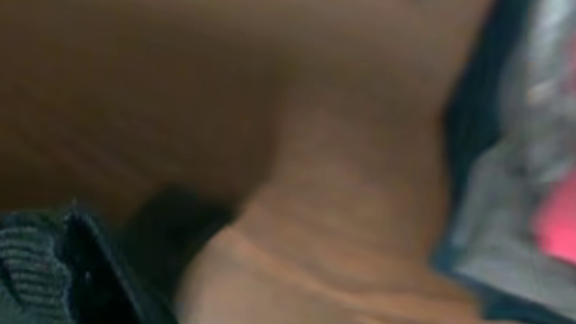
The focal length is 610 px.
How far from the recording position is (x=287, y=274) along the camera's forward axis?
462 mm

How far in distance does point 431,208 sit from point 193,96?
0.659 feet

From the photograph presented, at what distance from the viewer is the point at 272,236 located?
1.537 ft

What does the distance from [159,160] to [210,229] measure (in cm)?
6.9

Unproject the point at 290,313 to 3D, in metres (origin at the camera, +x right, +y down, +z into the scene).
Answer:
(0.000, 0.111, 0.455)

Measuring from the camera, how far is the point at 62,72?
48.7cm

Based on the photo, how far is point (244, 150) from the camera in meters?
0.483

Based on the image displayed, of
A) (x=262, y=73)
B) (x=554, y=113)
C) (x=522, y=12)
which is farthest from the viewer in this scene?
(x=262, y=73)

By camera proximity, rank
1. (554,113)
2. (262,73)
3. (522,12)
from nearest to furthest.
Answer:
(554,113)
(522,12)
(262,73)

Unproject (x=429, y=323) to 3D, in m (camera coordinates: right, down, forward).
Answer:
(0.097, 0.115, 0.462)

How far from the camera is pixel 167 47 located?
49.9 cm

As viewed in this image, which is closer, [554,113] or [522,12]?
[554,113]

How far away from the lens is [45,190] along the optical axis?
0.463 metres

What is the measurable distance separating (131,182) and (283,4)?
0.194 m

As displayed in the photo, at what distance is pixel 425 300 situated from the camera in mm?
466

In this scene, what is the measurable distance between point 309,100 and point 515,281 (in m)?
0.198

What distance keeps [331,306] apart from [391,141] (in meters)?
0.134

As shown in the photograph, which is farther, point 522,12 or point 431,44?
point 431,44

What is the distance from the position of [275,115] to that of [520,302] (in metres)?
0.212

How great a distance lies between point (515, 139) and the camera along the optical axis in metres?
0.414

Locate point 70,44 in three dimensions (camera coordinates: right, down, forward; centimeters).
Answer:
(-18.6, -10.1, 49.4)

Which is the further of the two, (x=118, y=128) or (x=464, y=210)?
(x=118, y=128)

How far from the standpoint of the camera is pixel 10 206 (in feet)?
1.500
